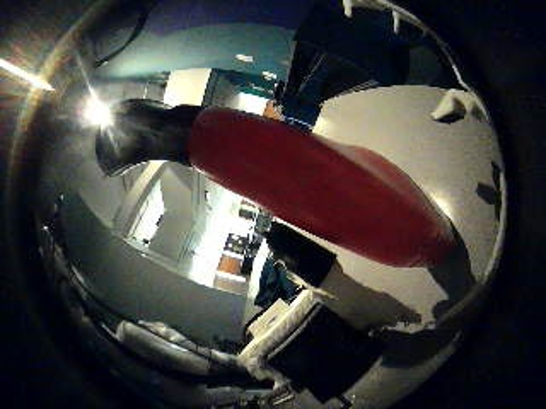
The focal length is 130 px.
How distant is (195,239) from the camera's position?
459.4 cm

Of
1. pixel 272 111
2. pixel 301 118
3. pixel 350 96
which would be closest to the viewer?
pixel 350 96

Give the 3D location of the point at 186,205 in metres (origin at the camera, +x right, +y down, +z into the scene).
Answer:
(-3.036, 0.119, 4.056)

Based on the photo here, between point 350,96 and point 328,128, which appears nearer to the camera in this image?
point 350,96

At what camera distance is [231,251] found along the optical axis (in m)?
5.66

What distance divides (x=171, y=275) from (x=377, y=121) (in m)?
2.76

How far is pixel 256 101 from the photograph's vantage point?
5.35 metres

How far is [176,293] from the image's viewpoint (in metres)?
1.46

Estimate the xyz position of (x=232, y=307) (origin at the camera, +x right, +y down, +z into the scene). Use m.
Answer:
(-0.634, 1.702, 1.645)

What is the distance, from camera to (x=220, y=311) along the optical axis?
155.2 centimetres

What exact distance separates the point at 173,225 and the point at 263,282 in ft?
17.20

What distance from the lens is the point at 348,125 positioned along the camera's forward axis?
0.31m

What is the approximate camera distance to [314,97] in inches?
73.49

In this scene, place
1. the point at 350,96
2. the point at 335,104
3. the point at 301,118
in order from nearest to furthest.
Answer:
1. the point at 350,96
2. the point at 335,104
3. the point at 301,118

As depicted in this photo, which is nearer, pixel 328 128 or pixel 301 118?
pixel 328 128

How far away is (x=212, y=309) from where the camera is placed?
4.999ft

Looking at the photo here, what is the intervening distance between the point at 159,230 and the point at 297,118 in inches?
226.55

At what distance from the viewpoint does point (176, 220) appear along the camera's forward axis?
4257 mm

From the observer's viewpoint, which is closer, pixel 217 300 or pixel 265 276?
pixel 265 276

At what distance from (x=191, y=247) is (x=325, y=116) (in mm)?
5656

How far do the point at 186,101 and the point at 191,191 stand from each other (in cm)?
291.8

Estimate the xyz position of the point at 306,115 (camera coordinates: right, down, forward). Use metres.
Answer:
(0.703, -1.811, 2.310)
